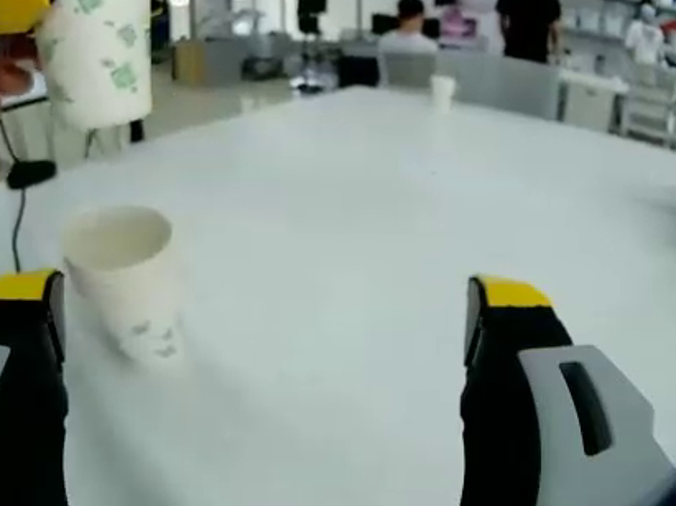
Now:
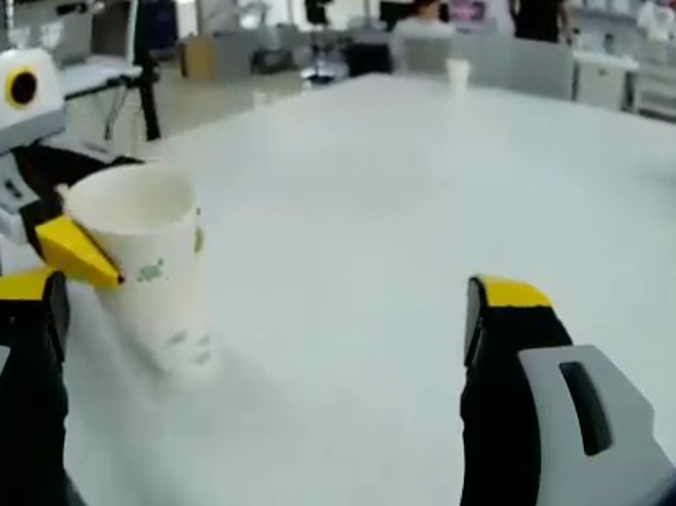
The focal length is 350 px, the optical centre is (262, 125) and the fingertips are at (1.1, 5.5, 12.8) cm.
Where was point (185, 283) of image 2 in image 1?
[153, 275]
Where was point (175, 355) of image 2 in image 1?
[139, 346]
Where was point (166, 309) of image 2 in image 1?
[129, 299]
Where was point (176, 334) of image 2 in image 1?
[139, 324]
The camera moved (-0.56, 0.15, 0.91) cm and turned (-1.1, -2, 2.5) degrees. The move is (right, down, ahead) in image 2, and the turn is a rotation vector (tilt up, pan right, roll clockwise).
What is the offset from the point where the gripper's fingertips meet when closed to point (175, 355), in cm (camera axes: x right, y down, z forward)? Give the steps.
Same point in image 1: (139, 346)
Lens distortion: too large to triangulate
Depth by eye ≈ 18.1 cm
Right of the camera ≈ -5.5 cm
Down from the camera ≈ 14.6 cm
Offset = (right, down, depth) − fingertips = (-5.5, 14.6, 18.1) − (1.1, 5.5, 12.8) = (-6.6, 9.1, 5.3) cm
If I closed now, would that point be between the fingertips? no
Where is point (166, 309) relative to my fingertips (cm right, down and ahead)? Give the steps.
Same point in image 1: (129, 299)
Lens distortion: too large to triangulate
Depth by eye ≈ 16.4 cm
Right of the camera ≈ -5.1 cm
Down from the camera ≈ 9.9 cm
Offset = (right, down, depth) − fingertips = (-5.1, 9.9, 16.4) − (1.1, 5.5, 12.8) = (-6.2, 4.4, 3.6) cm
If I closed now, would that point be between the fingertips? no
